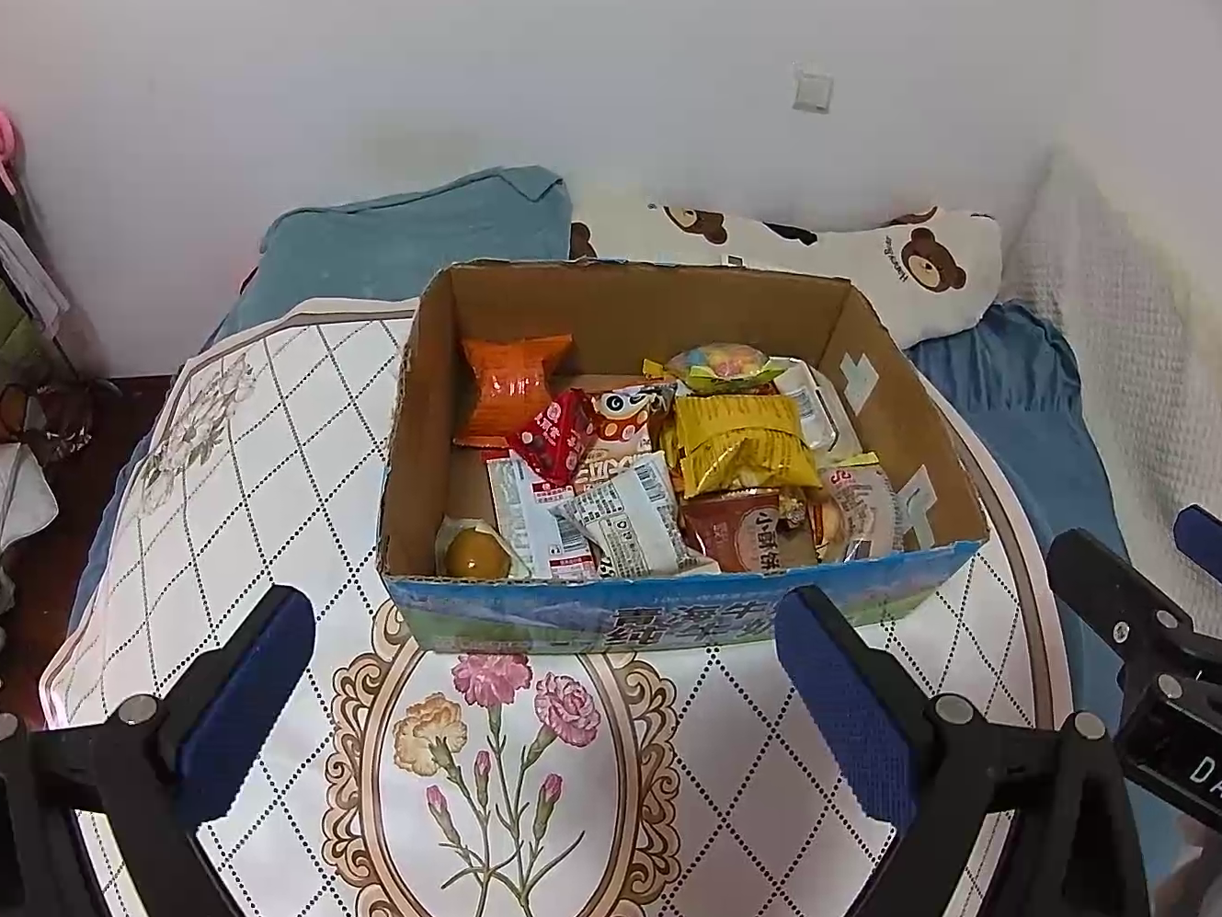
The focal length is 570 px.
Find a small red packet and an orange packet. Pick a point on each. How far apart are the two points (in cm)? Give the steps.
Small red packet: pixel (559, 440), depth ≈ 34.6 cm
Orange packet: pixel (516, 389), depth ≈ 37.7 cm
Offset in the image plane ≈ 4.3 cm
Depth offset = 37.7 − 34.6 = 3.1 cm
Distance = √(offset in the image plane² + depth offset²) = √(4.3² + 3.1²) = 5.3 cm
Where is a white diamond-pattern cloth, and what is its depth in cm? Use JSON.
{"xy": [520, 812], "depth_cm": 24.7}
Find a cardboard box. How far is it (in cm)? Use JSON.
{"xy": [907, 389], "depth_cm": 31.3}
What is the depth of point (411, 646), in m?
0.301
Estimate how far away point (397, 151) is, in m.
1.044
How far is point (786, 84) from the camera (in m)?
0.829
